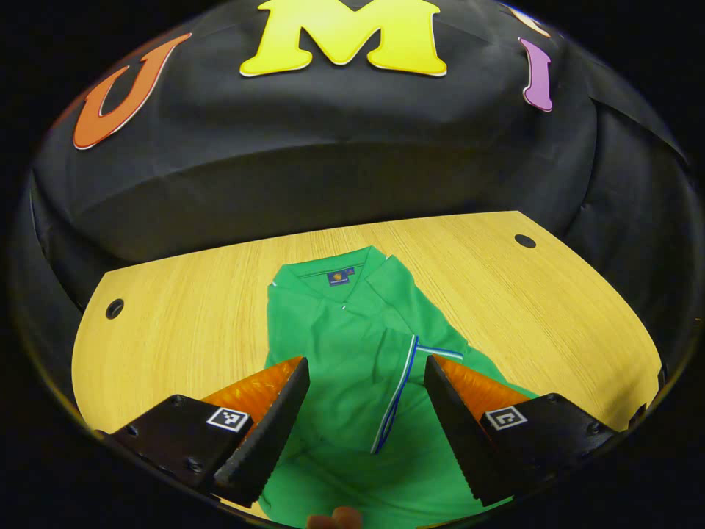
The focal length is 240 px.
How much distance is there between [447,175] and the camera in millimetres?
406

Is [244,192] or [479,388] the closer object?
[479,388]

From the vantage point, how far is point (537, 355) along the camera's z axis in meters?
0.188

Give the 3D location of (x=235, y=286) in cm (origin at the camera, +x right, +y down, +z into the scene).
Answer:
(-17.4, 3.5, 31.7)

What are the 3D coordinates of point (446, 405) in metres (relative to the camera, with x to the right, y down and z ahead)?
(0.046, 0.081, 0.091)

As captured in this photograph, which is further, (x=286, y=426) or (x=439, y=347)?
(x=439, y=347)

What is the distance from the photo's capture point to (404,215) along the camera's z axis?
45.4cm

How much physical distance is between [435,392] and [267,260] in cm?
32.6

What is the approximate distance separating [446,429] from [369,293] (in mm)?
217

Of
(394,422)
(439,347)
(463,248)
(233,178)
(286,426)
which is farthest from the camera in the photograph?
(463,248)

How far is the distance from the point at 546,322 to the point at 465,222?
0.943ft

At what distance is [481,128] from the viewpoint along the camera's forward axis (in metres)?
0.337

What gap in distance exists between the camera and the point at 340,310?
0.269 meters

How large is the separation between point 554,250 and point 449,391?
0.470 meters

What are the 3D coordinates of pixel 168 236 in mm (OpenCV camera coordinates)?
(-355, -63, 345)

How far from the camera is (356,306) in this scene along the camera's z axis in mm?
276

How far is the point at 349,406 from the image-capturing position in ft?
0.538

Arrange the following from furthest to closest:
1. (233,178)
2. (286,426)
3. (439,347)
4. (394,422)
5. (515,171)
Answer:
(515,171), (233,178), (439,347), (394,422), (286,426)

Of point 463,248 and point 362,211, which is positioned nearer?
point 463,248

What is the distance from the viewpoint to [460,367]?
11.6cm

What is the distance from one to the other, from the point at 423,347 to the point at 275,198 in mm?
333

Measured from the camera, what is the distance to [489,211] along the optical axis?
489 millimetres

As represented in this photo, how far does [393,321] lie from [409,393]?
9.8 cm
